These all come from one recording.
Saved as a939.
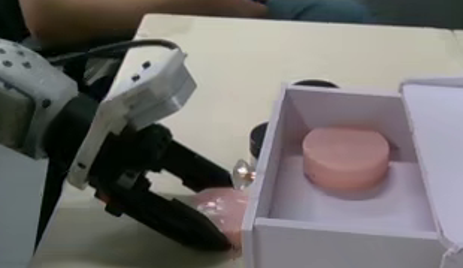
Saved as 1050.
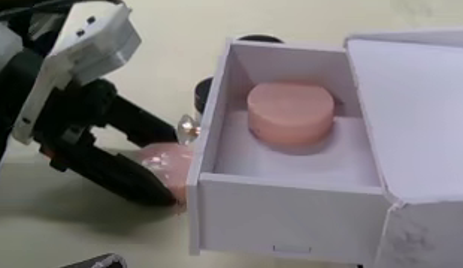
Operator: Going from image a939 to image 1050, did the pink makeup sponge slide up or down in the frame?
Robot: up
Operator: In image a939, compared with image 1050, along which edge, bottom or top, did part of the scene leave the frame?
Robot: bottom
